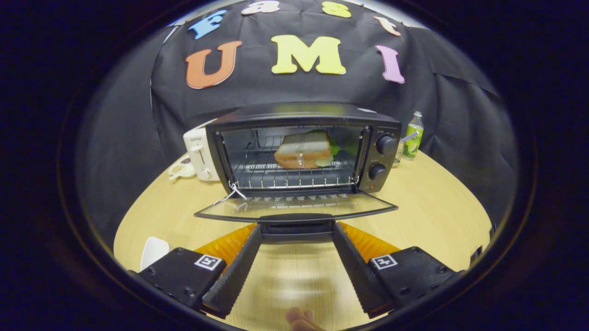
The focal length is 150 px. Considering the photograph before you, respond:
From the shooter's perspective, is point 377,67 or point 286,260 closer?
point 286,260

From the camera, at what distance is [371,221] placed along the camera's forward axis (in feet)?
0.763

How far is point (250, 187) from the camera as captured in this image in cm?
29.5

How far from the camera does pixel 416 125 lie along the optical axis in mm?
357

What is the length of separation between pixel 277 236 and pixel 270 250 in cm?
8.9

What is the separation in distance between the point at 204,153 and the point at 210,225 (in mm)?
199

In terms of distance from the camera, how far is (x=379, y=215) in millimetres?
243

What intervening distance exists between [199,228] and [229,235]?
17.4 cm

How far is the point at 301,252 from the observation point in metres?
0.188

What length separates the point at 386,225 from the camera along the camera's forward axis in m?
0.217

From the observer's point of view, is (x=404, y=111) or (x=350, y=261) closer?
(x=350, y=261)

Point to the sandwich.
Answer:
(302, 151)

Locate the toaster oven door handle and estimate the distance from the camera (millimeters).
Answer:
(297, 220), 138 millimeters

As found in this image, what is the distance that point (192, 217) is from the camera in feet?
0.761

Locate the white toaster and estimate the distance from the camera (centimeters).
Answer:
(201,154), 31.2 centimeters

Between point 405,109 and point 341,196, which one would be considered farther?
point 405,109

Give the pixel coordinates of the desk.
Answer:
(437, 216)

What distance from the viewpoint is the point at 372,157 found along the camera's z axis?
0.232 m

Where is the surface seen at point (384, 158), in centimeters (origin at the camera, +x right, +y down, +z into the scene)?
(14.9, -1.9, 22.9)

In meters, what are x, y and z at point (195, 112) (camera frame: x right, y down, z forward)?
(-0.501, -0.310, 0.539)

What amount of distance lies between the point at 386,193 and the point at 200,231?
40.4 centimetres

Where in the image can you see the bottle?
(414,136)
